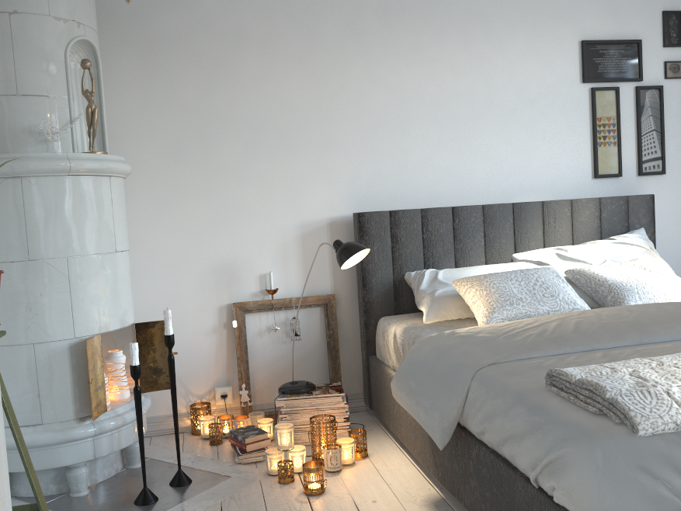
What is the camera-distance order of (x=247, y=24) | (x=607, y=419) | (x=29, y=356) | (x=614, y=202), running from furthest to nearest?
(x=614, y=202), (x=247, y=24), (x=29, y=356), (x=607, y=419)

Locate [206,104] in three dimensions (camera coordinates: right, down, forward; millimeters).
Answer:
(-667, -754, 3436)

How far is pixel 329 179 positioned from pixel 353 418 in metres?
1.23

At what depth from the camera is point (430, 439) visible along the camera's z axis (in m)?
2.60

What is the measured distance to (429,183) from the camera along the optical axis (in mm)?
3688

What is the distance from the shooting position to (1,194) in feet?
8.38

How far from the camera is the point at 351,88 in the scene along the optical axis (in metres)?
3.58

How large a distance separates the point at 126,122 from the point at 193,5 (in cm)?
67

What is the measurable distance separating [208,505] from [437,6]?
2.70 meters

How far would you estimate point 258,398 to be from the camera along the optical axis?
3.56 metres

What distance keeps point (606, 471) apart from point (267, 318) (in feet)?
7.37

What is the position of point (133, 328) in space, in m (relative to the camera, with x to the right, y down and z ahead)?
(-0.91, 0.32, 3.00)

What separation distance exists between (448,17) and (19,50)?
2138mm

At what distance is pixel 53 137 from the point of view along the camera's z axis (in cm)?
266

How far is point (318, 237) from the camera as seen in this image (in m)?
3.58

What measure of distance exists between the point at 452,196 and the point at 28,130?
2.11 m

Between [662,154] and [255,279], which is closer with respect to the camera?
[255,279]

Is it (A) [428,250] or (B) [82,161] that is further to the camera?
(A) [428,250]

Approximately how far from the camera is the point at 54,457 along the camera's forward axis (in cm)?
262

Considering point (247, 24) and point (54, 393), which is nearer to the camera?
point (54, 393)

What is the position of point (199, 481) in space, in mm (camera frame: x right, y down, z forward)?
(-574, 916, 2792)

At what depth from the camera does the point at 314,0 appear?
3.52 metres

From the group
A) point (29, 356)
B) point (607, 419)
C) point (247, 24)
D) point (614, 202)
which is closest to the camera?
point (607, 419)
